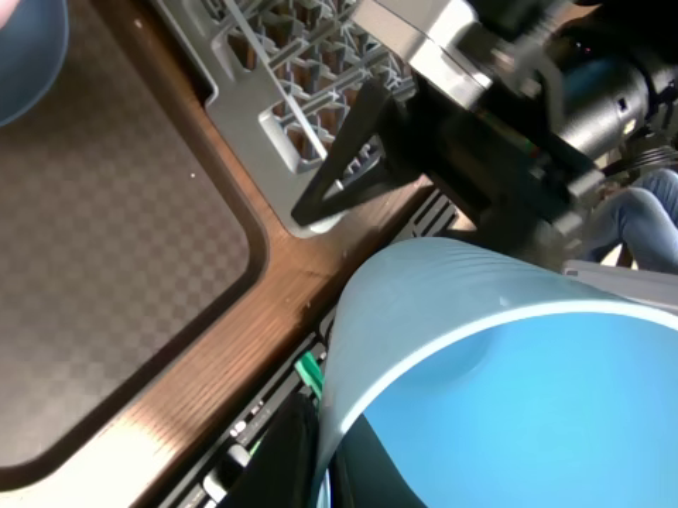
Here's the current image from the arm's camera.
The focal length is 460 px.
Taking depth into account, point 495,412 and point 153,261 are 32.0 centimeters apart.
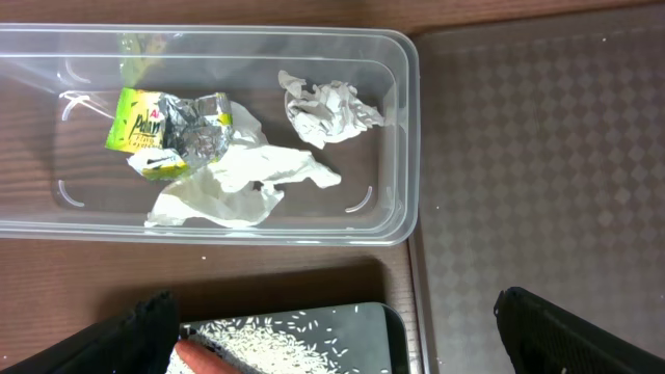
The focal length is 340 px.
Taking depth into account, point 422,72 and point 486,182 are 11.4 centimeters apart.
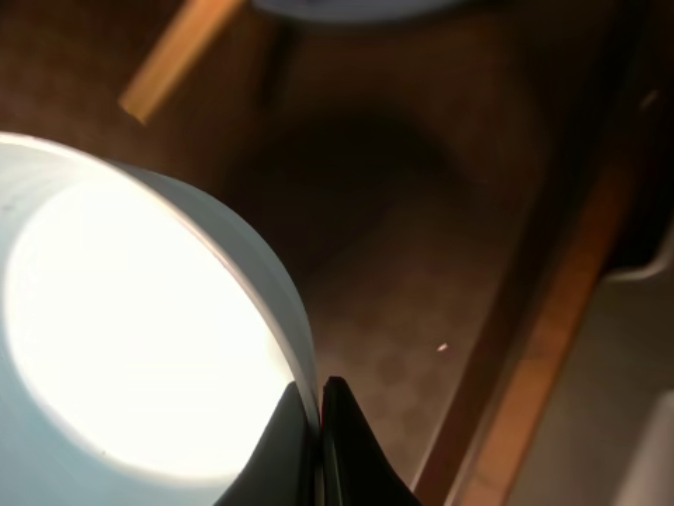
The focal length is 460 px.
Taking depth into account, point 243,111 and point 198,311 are 11.9 centimeters apart.
